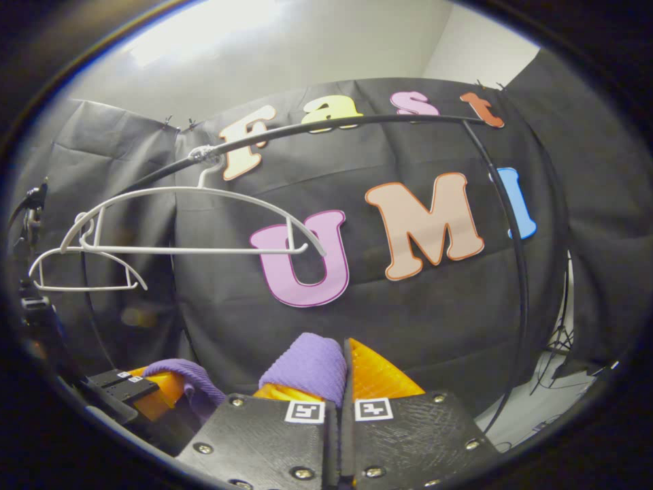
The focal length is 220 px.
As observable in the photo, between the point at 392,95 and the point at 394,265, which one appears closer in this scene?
the point at 394,265

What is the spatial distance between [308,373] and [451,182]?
0.705 m

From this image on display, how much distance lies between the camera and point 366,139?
2.152 ft

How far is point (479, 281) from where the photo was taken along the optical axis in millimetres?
548

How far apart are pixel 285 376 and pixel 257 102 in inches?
44.37

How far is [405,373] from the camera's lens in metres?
0.533

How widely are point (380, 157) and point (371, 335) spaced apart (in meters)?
0.622

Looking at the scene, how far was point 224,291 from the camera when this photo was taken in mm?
633

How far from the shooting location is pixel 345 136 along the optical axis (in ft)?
2.198

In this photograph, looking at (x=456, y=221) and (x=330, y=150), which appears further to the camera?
(x=330, y=150)

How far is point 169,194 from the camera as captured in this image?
635 millimetres

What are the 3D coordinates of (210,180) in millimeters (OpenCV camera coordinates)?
(-448, -285, 724)

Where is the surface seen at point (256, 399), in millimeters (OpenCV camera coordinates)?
(-29, 69, 63)

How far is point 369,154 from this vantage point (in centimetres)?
64.3

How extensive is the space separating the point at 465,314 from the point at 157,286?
98.5 cm

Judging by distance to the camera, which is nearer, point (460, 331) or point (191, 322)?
point (460, 331)

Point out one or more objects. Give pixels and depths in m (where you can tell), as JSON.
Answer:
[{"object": "dark stand", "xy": [35, 299]}, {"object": "purple cloth", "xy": [310, 363]}, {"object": "upright post", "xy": [522, 275], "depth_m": 0.255}]

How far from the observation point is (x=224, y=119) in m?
0.786
